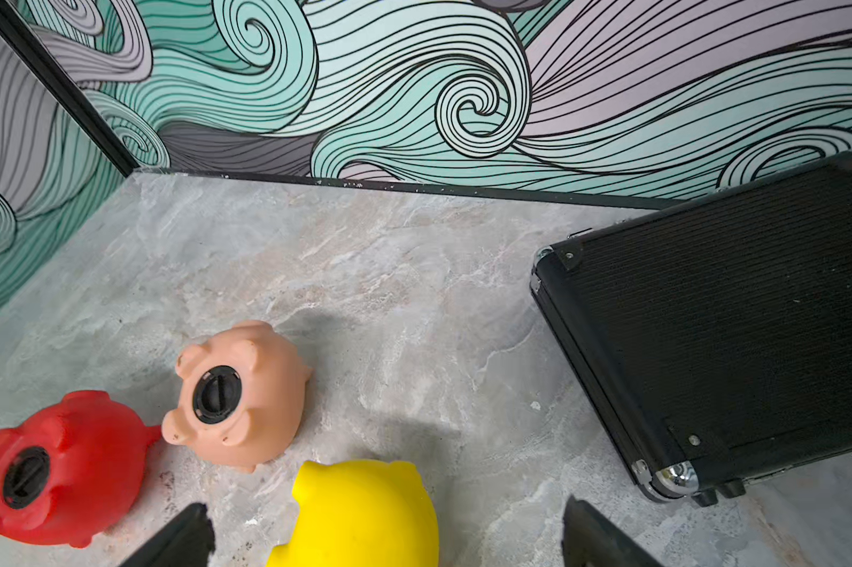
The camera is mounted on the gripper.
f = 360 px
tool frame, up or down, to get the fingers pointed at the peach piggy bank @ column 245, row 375 For pointing at the peach piggy bank @ column 245, row 375, the required vertical shift in the tool frame is down.
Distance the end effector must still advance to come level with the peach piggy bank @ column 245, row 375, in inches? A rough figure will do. Counting only the direction the gripper points, the peach piggy bank @ column 245, row 375 is ahead of the jaw tips by 7in.
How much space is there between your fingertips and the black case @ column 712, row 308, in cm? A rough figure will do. The distance from the fingertips to the black case @ column 712, row 308 is 33cm.
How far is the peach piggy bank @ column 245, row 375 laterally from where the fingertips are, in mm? The TCP must translate sideways to align with the peach piggy bank @ column 245, row 375, by 109mm to the left.
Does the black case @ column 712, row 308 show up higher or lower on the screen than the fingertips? The black case @ column 712, row 308 is higher in the picture.
